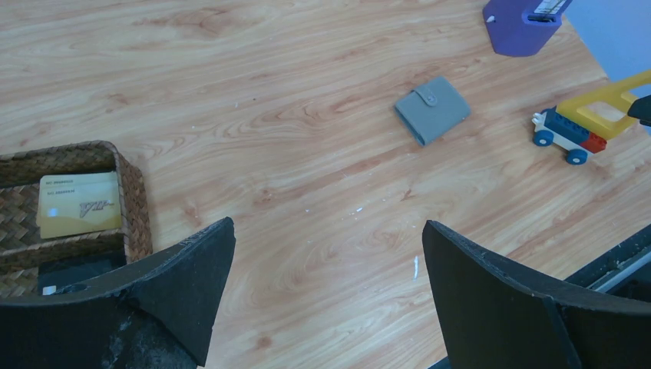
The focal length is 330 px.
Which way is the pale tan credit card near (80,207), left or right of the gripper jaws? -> Left
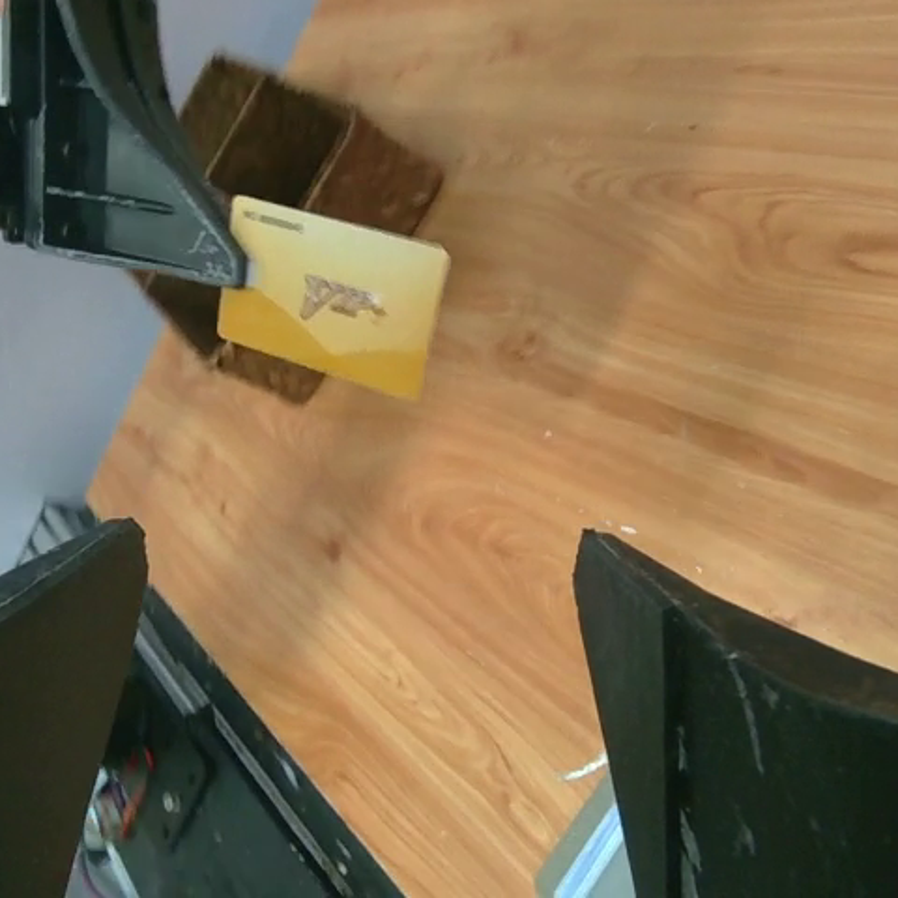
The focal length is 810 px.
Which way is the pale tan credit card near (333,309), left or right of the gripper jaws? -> Left
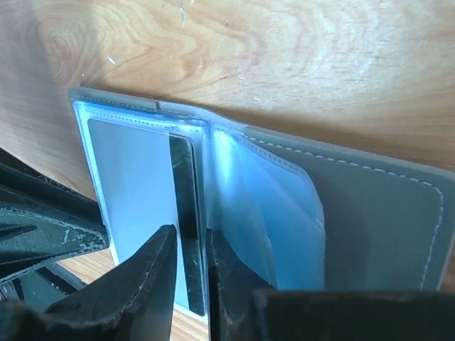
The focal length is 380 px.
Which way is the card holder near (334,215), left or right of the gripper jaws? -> Right
